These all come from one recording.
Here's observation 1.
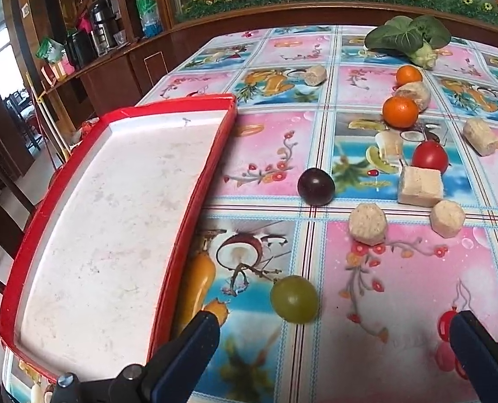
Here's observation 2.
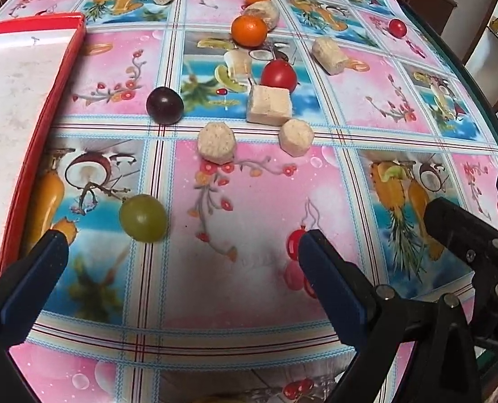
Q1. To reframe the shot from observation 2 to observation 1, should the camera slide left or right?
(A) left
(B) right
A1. A

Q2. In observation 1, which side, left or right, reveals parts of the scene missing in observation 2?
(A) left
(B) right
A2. A

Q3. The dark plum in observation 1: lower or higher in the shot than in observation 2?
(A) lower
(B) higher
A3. A

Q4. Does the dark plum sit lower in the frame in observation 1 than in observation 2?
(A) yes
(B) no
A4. A

